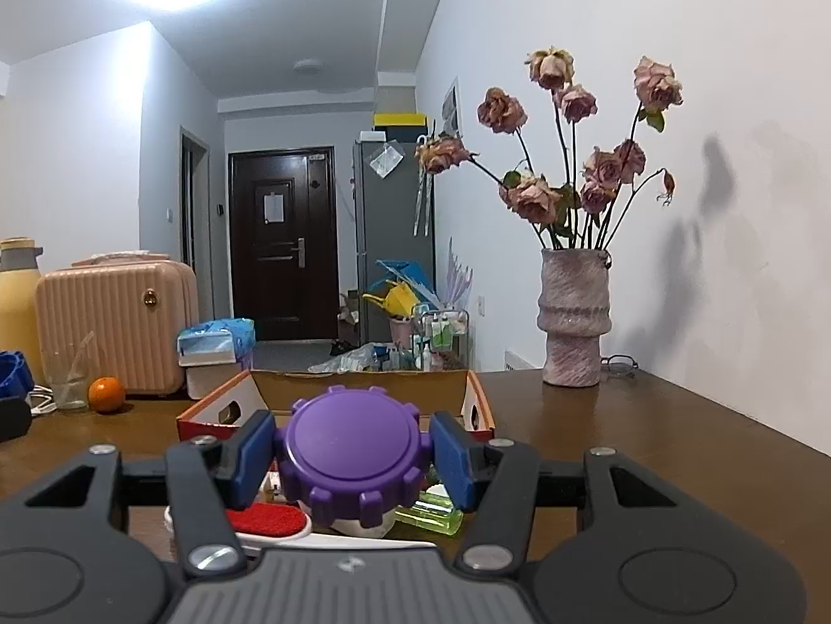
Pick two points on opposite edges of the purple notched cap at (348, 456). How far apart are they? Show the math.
Physical size: about 4.4 cm
Edge pixels: (277, 435), (425, 480)
Size in pixels = sqrt((425 - 277)^2 + (480 - 435)^2) = 155 px
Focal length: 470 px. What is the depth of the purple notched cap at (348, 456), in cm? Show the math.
Distance from the camera = focal length * physical size / size in pixels = 470 * 4.4 / 155 = 13.3 cm
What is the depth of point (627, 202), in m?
0.834
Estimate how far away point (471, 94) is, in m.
1.989
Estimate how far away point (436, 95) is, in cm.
278.0
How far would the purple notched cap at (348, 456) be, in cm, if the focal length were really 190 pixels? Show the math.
Distance from the camera = focal length * physical size / size in pixels = 190 * 4.4 / 155 = 5.4 cm
